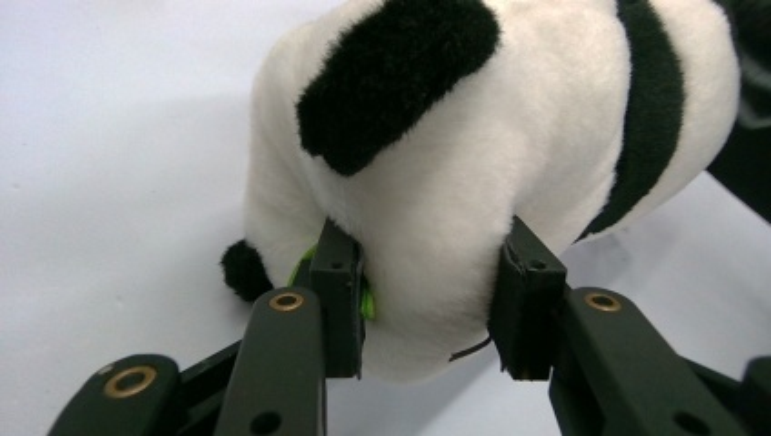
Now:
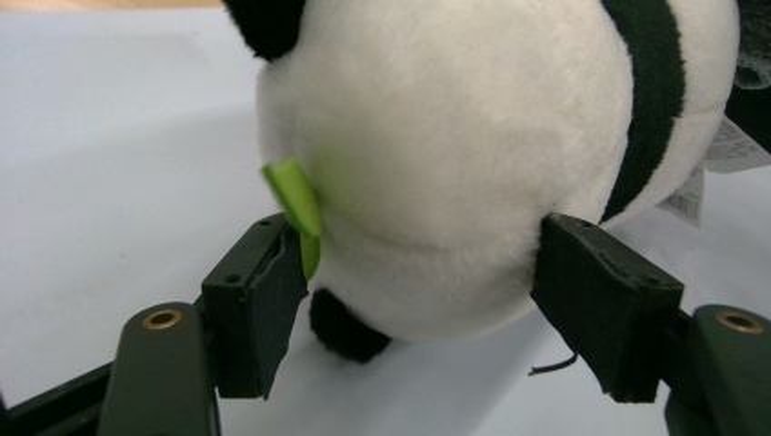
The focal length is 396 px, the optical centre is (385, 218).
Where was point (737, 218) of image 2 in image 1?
[677, 236]
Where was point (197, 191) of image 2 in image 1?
[116, 129]
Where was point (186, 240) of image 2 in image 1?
[91, 175]
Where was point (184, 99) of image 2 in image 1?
[125, 35]
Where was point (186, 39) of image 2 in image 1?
out of view
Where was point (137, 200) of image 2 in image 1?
[46, 128]
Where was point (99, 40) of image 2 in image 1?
out of view
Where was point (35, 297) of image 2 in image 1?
out of view
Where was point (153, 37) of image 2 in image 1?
out of view
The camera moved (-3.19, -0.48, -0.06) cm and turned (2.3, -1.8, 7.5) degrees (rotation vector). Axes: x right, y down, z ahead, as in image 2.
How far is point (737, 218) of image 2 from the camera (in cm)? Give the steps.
In image 1: (677, 236)
Lens distortion: small
Without the rotation = (677, 236) rotated by (-2.3, 1.8, -7.5) degrees = (698, 212)
Parallax in x = 698 − 737 = -39 px
Pixels from centre = 698 − 385 = 313 px
Depth = (focal length × move right − pixels from centre × move ahead) / parallax = (396 × (-3.19) − 313 × (-0.06)) / (-39) = (-1263.24 − (-18.78)) / (-39) = -1244.46 / (-39) = 31.9 cm
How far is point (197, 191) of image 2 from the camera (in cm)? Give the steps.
In image 1: (116, 129)
Lens distortion: small
Without the rotation = (116, 129) rotated by (-2.3, 1.8, -7.5) degrees = (127, 181)
Parallax in x = 127 − 197 = -70 px
Pixels from centre = 127 − 385 = -258 px
Depth = (focal length × move right − pixels from centre × move ahead) / parallax = (396 × (-3.19) − (-258) × (-0.06)) / (-70) = (-1263.24 − 15.48) / (-70) = -1278.72 / (-70) = 18.3 cm
